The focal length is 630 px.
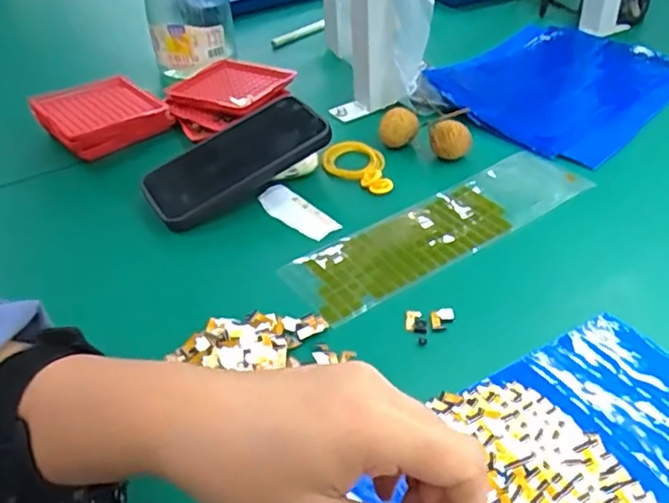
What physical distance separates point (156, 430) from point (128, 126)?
0.420 metres

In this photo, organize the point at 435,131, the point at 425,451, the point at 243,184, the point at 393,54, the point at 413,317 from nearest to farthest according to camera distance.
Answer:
the point at 425,451
the point at 413,317
the point at 243,184
the point at 435,131
the point at 393,54

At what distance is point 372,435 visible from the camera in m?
0.200

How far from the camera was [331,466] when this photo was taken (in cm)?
20.5

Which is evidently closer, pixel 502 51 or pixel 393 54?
pixel 393 54

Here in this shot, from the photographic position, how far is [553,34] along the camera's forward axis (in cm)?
77.9

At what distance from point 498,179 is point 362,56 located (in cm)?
18.1

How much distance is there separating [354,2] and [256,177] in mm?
207

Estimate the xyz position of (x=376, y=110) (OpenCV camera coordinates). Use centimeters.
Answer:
(4.3, -14.4, 64.7)

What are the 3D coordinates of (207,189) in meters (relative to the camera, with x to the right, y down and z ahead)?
(-0.102, -0.050, 0.507)

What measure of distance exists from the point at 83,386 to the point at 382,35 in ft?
1.521

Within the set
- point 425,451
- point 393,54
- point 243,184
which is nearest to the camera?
point 425,451

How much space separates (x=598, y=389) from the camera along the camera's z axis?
0.375 meters

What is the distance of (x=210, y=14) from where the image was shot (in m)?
0.806

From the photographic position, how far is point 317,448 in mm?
201

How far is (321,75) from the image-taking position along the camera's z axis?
706 millimetres

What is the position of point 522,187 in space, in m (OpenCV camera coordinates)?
(0.160, -0.054, 0.536)

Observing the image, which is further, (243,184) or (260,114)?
(260,114)

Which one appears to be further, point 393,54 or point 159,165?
point 393,54

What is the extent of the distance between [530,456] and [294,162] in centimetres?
29.9

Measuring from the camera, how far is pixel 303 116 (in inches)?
21.53

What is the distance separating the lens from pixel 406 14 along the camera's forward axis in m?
0.615
